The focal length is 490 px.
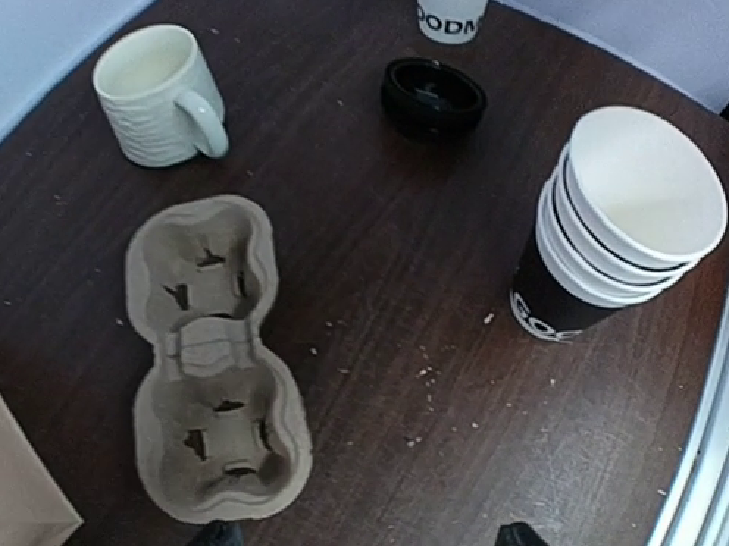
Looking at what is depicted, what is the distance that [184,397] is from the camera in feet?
0.989

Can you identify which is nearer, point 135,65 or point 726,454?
point 726,454

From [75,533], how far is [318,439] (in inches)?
7.56

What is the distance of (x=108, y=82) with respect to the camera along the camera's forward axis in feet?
1.147

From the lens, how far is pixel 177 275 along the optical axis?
0.354m

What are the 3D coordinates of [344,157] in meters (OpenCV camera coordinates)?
(-0.016, -0.096, 0.404)

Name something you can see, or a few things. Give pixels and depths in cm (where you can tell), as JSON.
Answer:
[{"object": "loose black lid", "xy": [432, 91]}, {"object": "cardboard cup carrier", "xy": [210, 361], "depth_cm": 28.6}]

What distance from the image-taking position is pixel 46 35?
1.462 feet

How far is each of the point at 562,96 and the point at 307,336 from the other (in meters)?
0.337

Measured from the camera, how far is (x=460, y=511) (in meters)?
0.287

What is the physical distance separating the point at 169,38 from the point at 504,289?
34.1 centimetres

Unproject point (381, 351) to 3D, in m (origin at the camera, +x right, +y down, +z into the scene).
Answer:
(0.012, 0.053, 0.334)

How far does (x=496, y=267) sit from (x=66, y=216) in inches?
14.41

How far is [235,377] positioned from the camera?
0.298m

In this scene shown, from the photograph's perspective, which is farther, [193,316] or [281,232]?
[281,232]

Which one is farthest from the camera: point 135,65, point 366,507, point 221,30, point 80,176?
point 221,30

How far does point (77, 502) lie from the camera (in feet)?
0.930

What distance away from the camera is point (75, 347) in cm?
33.3
